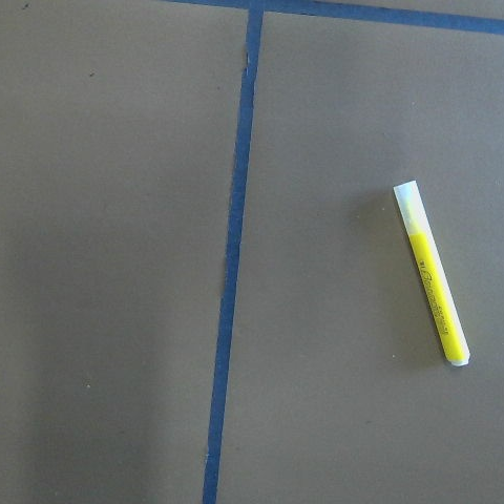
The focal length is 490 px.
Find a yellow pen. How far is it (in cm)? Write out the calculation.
Location: (407, 196)
Endpoints: (404, 184), (461, 365)
Size in the image = √((461 - 404)² + (365 - 184)²) = 190 px
Real size ≈ 13.1 cm
Distance from the camera = focal length × real size / size in the image = 490 × 13.1 / 190 = 33.8 cm
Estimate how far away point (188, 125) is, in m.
0.34
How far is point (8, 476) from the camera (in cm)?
34.5
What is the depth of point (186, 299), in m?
0.34
